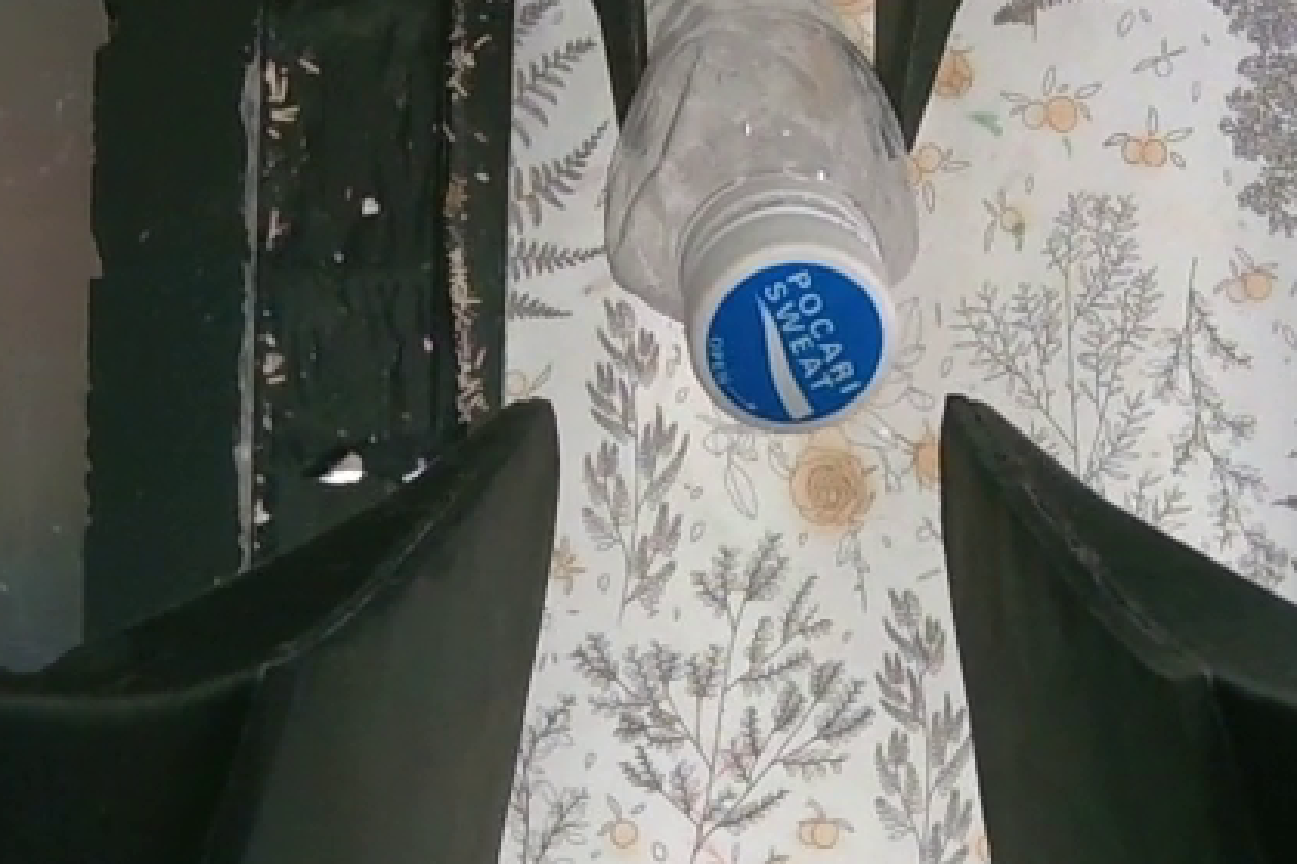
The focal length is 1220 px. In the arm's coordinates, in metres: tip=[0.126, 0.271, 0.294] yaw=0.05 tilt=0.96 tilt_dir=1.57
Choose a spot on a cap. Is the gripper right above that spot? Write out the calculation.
Cap: at (790, 301)
Spot straight below the gripper: (739, 417)
Offset right in the picture ≈ 0.007 m
Offset up in the picture ≈ 0.016 m
Picture right, in the arm's axes = (cos(yaw), sin(yaw)) = (cos(0.05), sin(0.05)) = (0.999, 0.050)
Picture up, in the arm's axes = (-sin(yaw), cos(yaw)) = (-0.050, 0.999)
Move = offset right × picture right + offset up × picture up = 0.007 × (0.999, 0.050) + 0.016 × (-0.050, 0.999) = (0.006, 0.016) m
Target = tip + move = (0.126, 0.271) + (0.006, 0.016) = (0.132, 0.287) m
Length of the move = √(0.006² + 0.016²) = 0.017 m
Lined up (within 0.02 m)? 0.017 < 0.02, so yes
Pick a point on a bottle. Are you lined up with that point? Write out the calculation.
Bottle: at (763, 209)
Spot straight below the gripper: (739, 417)
Offset right in the picture ≈ 0.004 m
Offset up in the picture ≈ 0.031 m
Picture right, in the arm's axes = (cos(yaw), sin(yaw)) = (cos(0.05), sin(0.05)) = (0.999, 0.050)
Picture up, in the arm's axes = (-sin(yaw), cos(yaw)) = (-0.050, 0.999)
Move = offset right × picture right + offset up × picture up = 0.004 × (0.999, 0.050) + 0.031 × (-0.050, 0.999) = (0.002, 0.031) m
Target = tip + move = (0.126, 0.271) + (0.002, 0.031) = (0.128, 0.302) m
Length of the move = √(0.002² + 0.031²) = 0.031 m
Lined up (within 0.02 m)? 0.031 ≥ 0.02, so no
